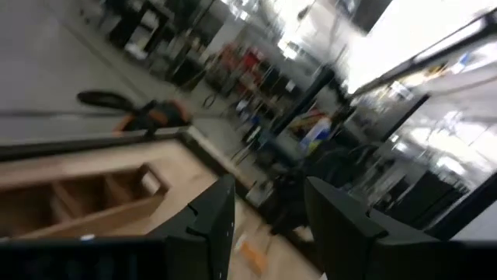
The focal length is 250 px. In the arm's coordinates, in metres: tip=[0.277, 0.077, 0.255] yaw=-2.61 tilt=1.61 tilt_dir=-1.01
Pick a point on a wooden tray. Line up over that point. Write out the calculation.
Wooden tray: pixel (86, 195)
Spot straight below the gripper: below the image
Gap right in the image ≈ -0.113 m
Gap up in the image ≈ 0.215 m
Image right, in the arm's axes = (cos(yaw), sin(yaw)) = (cos(-2.61), sin(-2.61)) = (-0.862, -0.507)
Image up, in the arm's axes = (-sin(yaw), cos(yaw)) = (0.507, -0.862)
Move = gap right · image right + gap up · image up = -0.113 · (-0.862, -0.507) + 0.215 · (0.507, -0.862) = (0.206, -0.128) m
Target = tip + move = (0.277, 0.077) + (0.206, -0.128) = (0.483, -0.051) m
Length of the move = √(0.206² + (-0.128)²) = 0.243 m
Lined up to begin with (within 0.02 m)? 0.243 ≥ 0.02, so no
